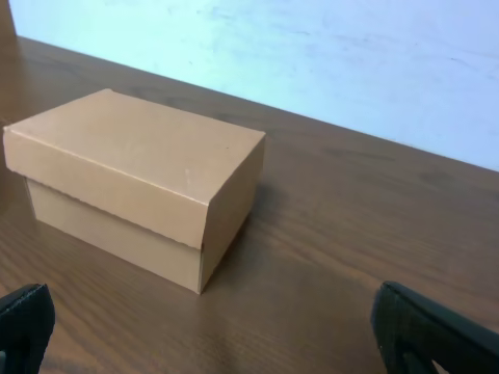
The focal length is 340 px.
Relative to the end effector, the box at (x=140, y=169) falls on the left.
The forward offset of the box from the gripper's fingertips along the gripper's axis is 6.4 in.
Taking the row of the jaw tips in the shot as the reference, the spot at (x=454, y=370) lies below it.
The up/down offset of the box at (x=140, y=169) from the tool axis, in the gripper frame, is 0.9 in down.
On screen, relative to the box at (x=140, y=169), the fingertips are lower.
